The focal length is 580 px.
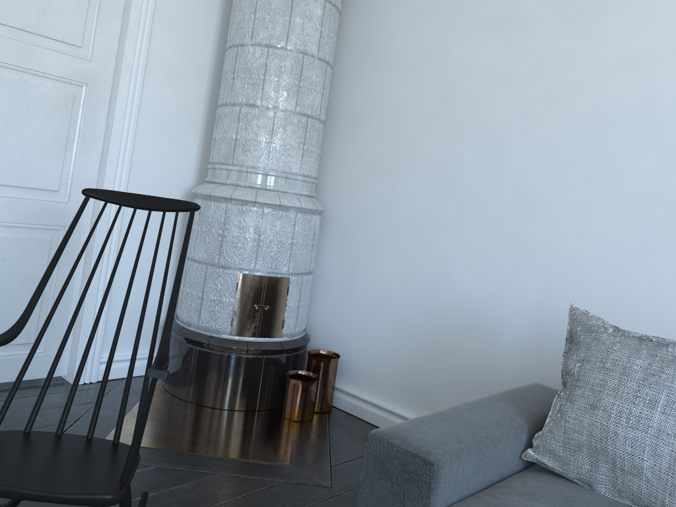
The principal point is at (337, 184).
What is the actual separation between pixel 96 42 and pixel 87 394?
1725mm

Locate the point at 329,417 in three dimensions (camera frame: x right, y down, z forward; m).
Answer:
(-0.04, 1.17, 2.92)

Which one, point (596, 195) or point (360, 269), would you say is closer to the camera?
point (596, 195)

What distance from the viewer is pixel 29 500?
1.18m

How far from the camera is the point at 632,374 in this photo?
1597mm

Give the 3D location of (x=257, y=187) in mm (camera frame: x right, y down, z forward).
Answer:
(-405, 15, 2937)

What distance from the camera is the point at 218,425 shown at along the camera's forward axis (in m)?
2.63

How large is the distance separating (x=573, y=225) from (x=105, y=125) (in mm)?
2289

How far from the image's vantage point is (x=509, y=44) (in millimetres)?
2677

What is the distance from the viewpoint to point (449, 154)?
2.82 metres

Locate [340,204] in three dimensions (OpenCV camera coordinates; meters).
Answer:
(0.02, 0.11, 3.27)

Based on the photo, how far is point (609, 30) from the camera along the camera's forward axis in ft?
7.80

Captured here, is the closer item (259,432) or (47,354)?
(259,432)

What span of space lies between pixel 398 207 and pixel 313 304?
788 mm

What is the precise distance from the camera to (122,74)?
9.66 feet

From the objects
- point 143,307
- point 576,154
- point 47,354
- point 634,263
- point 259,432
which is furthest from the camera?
point 47,354

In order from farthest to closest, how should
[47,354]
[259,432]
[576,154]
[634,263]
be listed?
[47,354] → [259,432] → [576,154] → [634,263]

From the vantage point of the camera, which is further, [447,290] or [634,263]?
[447,290]

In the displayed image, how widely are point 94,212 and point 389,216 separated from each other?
4.93 ft

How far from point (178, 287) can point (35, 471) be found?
1.97ft

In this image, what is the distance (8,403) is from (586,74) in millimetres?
2351

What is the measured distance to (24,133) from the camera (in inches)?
107

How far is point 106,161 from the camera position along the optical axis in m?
2.93
